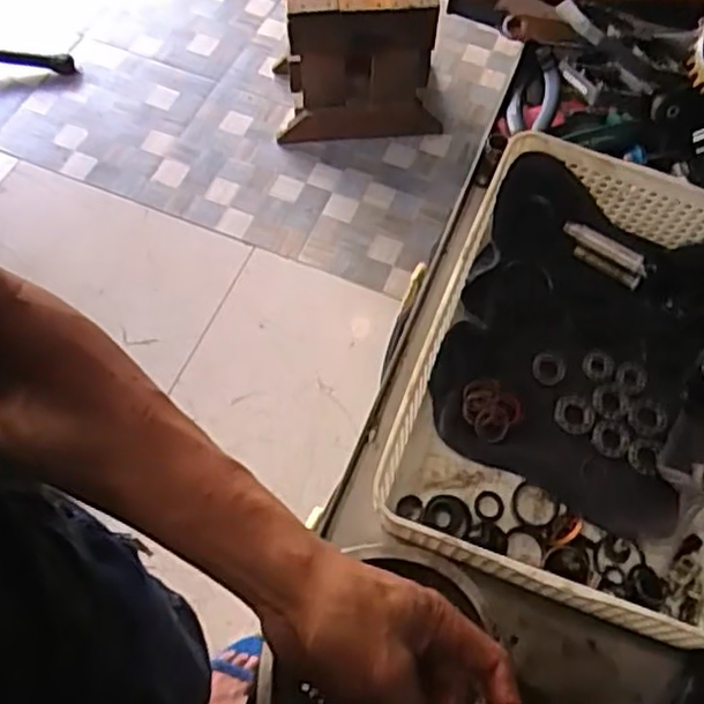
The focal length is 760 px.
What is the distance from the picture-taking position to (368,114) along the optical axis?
5.623 feet

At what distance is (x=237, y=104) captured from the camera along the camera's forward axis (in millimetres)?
1788

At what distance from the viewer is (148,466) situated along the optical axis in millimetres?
428

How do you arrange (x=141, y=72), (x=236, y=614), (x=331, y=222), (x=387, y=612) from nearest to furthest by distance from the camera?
(x=387, y=612) → (x=236, y=614) → (x=331, y=222) → (x=141, y=72)

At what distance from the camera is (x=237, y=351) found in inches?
61.50

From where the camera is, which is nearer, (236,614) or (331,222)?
(236,614)

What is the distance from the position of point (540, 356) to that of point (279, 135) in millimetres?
1273

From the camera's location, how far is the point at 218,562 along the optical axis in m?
0.437

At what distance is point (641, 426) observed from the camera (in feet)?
1.924

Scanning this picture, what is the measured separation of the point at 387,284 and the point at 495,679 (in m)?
1.193

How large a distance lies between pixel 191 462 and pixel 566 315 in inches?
13.01

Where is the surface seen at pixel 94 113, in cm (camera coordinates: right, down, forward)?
(-61.1, -56.7, 176.2)

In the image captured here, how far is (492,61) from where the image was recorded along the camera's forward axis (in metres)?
1.888

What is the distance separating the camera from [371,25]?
1426 millimetres

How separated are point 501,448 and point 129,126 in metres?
1.464

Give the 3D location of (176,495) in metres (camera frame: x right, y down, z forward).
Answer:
(-0.093, 0.074, 0.426)

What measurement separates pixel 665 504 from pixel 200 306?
1.194 meters

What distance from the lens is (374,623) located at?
41.6cm

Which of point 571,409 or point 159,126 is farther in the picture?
point 159,126

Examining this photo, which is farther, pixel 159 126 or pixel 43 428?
pixel 159 126

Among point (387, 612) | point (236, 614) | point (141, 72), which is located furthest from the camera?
point (141, 72)

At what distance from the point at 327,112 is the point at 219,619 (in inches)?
41.74

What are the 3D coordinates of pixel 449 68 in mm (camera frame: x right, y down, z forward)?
(240, -702, 1791)
